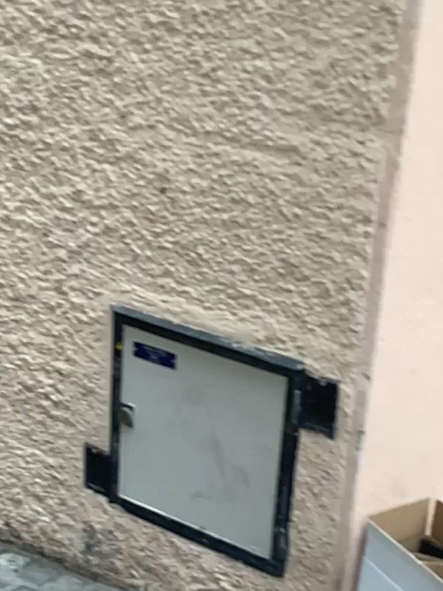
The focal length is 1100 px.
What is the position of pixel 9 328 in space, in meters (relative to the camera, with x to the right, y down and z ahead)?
(-0.55, 0.09, 2.86)

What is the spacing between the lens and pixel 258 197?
2318mm

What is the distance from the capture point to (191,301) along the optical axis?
8.14 feet

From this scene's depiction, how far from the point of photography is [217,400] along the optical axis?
2.50 metres

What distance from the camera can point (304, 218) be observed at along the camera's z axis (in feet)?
7.44

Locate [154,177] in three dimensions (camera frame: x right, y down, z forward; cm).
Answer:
(-15, -26, 246)

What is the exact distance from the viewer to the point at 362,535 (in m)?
2.39

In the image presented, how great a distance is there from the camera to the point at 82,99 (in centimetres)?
253

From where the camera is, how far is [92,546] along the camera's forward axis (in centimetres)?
286

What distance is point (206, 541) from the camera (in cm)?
262

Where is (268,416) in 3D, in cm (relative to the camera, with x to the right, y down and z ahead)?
(11, 27, 243)

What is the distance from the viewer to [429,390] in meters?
2.42
